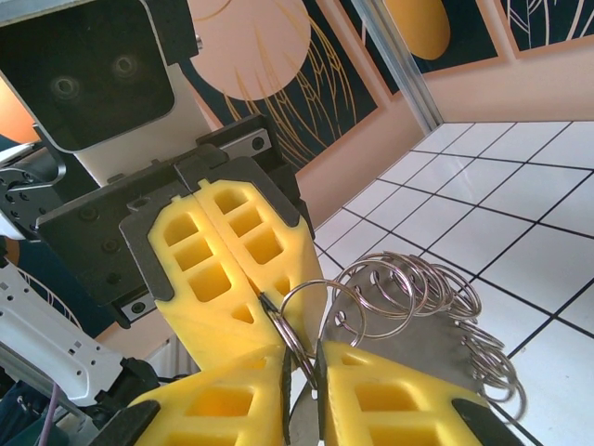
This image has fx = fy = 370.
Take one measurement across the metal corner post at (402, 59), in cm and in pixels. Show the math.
Actual size ≈ 5.3 cm
Edges: (388, 67), (411, 55)
Apparent size = √((411 - 388)² + (67 - 55)²) = 26 px
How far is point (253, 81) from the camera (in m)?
0.752
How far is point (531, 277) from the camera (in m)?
0.387
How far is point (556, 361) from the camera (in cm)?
31.0
